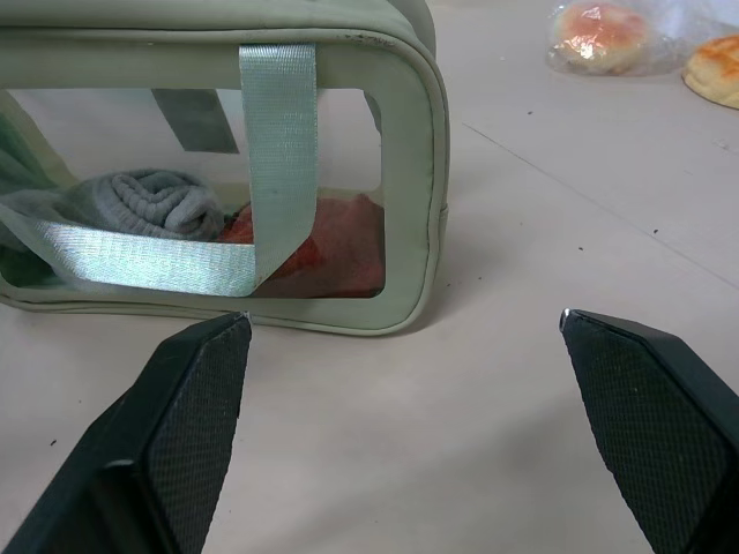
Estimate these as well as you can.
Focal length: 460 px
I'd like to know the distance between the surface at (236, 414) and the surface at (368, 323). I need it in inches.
The distance is about 5.3 in.
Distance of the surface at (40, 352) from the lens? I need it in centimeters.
It's about 21.9 cm away.
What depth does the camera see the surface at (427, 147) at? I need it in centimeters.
Roughly 16.5 cm from the viewpoint.
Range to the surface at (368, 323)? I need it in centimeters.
The camera is 21.9 cm from the surface at (368, 323).
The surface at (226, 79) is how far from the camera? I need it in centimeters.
It's about 15.5 cm away.
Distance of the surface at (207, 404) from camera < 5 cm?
No
